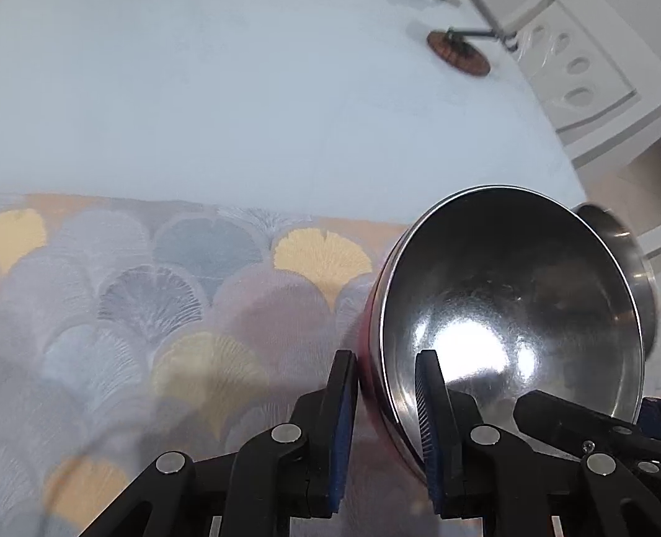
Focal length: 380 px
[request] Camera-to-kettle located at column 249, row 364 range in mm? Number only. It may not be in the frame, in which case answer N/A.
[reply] N/A
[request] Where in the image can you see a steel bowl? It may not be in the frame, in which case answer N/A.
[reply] column 512, row 309
